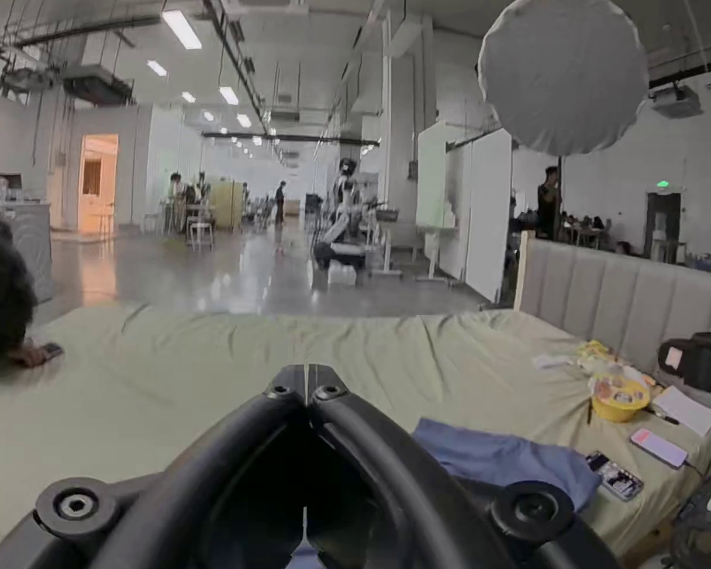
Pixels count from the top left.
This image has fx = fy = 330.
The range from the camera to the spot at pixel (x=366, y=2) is 4747 millimetres.
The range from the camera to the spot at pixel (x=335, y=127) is 7204 millimetres.
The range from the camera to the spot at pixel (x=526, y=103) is 1268 millimetres.
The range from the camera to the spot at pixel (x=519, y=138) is 1428 millimetres.
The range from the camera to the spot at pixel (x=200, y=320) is 1140 millimetres.
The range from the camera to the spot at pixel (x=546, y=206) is 4228 millimetres.
